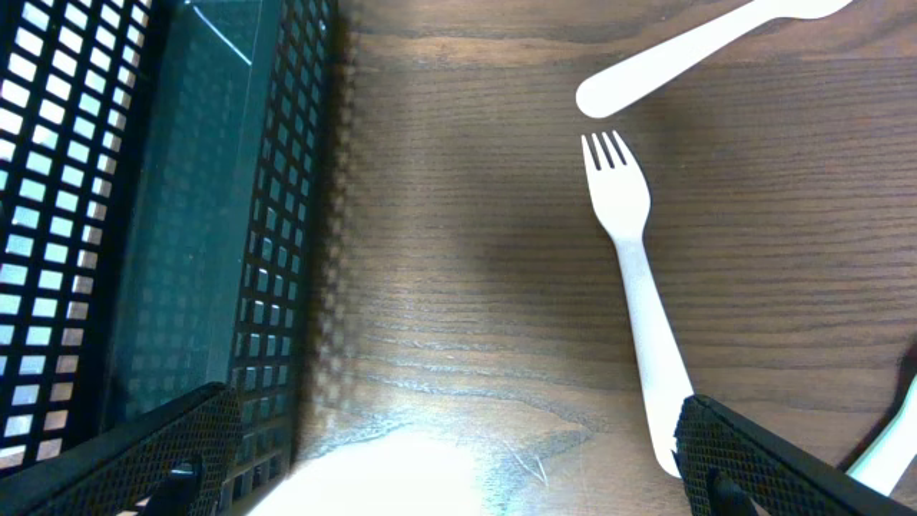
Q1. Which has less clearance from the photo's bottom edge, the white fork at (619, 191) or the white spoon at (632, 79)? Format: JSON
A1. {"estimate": "the white fork"}

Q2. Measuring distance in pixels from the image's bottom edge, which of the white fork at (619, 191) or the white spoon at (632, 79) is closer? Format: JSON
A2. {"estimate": "the white fork"}

